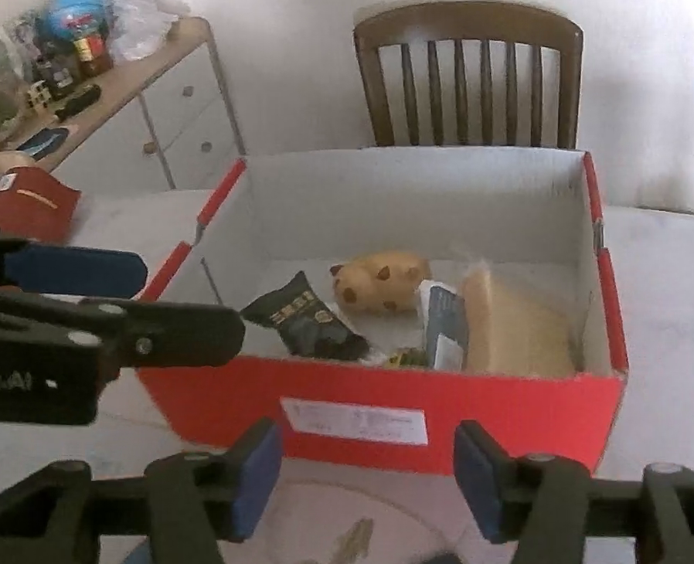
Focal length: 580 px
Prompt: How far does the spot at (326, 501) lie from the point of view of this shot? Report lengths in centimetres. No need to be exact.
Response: 33

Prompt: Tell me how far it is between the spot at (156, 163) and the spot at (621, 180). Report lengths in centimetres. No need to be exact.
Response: 98

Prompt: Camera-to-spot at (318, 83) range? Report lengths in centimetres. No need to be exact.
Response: 120

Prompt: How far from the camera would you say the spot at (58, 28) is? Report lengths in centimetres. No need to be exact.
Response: 103

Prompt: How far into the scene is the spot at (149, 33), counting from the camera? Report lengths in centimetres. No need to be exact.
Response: 108

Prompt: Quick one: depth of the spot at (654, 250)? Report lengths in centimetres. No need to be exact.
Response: 44

